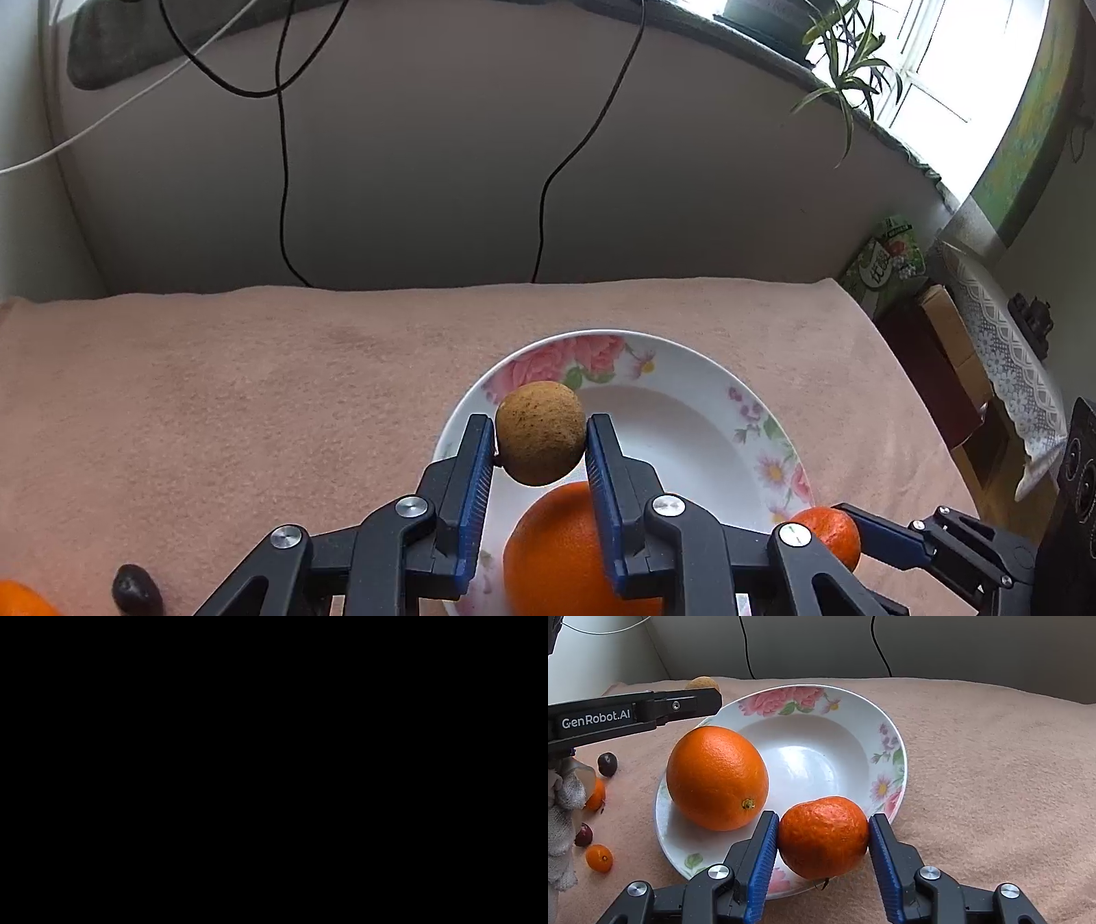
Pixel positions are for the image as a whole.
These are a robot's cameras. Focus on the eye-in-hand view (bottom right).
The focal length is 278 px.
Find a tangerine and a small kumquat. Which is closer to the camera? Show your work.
Tangerine: pixel (825, 837), depth ≈ 10.1 cm
Small kumquat: pixel (598, 858), depth ≈ 15.8 cm
Compare the depths: 10.1 < 15.8
Closer: tangerine
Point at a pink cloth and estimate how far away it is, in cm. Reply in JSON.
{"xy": [1022, 804], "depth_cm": 15.9}
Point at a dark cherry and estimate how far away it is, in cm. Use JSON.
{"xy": [606, 763], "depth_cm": 24.4}
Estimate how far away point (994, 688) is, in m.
0.251
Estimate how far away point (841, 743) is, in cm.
21.1
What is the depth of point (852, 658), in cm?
42.4
